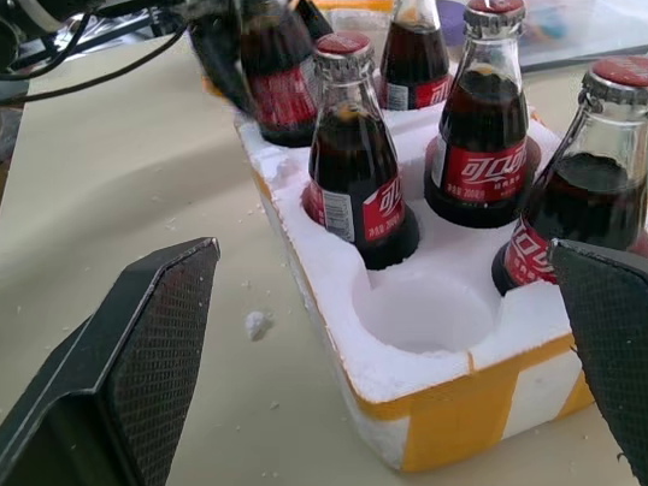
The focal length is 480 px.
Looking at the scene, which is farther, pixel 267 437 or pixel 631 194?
pixel 267 437

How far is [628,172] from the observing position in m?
0.182

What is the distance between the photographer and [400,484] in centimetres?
25.1

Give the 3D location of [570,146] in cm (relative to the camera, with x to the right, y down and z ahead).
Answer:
(9.7, -3.8, 18.8)

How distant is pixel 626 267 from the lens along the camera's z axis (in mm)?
79

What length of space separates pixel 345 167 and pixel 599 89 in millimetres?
109

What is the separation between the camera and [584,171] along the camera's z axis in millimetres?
186

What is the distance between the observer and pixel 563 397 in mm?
234

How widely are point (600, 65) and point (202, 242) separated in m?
0.160

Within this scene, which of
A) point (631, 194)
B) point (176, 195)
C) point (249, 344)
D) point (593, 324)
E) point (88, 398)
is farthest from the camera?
point (176, 195)

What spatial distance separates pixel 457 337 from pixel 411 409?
5.8 centimetres

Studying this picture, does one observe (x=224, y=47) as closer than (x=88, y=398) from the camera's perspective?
No

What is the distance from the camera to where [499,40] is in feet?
0.721

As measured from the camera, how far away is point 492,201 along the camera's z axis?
265mm

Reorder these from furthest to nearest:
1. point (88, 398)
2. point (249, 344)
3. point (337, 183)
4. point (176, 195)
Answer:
point (176, 195) > point (249, 344) > point (337, 183) > point (88, 398)

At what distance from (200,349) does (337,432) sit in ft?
0.683

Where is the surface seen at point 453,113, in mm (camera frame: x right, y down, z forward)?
(68, -68, 249)

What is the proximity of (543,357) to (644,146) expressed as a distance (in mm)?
90

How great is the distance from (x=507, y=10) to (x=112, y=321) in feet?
0.718

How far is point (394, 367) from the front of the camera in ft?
0.616

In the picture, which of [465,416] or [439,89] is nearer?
[465,416]

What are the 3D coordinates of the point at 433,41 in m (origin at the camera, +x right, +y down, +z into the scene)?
(0.073, -0.135, 0.314)

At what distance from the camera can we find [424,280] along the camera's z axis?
0.855ft
